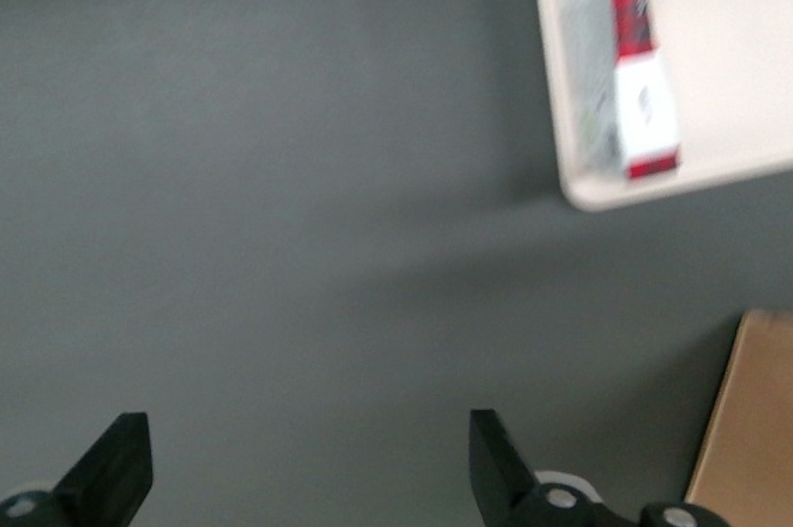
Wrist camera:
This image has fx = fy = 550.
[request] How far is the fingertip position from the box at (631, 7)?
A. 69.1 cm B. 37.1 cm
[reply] B
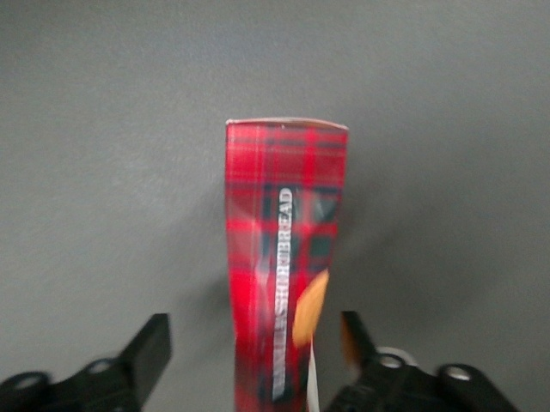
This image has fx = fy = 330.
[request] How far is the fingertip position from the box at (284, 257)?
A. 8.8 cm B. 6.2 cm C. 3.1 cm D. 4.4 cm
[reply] B
